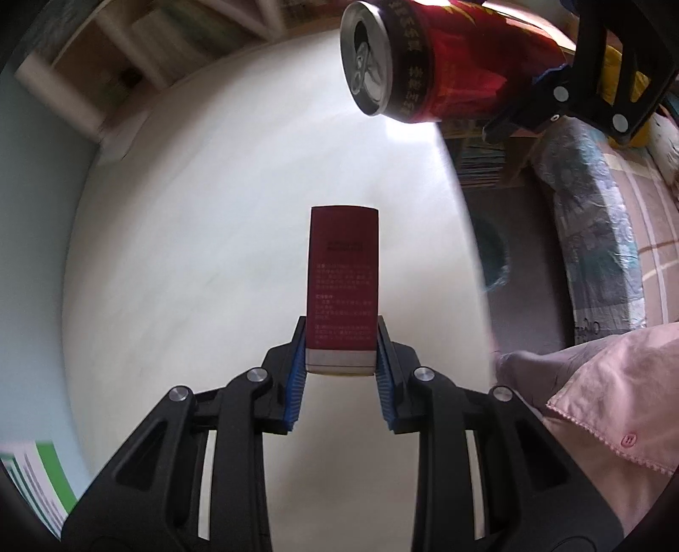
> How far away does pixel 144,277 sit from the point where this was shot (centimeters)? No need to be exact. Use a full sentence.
Pixel 144,277 has a depth from the camera of 24 cm.
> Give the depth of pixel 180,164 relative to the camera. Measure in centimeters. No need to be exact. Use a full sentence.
The camera sees pixel 180,164 at a depth of 26 cm.
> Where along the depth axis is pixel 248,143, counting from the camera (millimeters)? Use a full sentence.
Relative to the camera, pixel 248,143 sits at a depth of 247 mm.
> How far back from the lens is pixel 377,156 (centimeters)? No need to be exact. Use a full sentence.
From the lens, pixel 377,156 is about 22 cm away.
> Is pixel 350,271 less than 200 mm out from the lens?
Yes
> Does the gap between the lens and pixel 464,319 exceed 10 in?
No
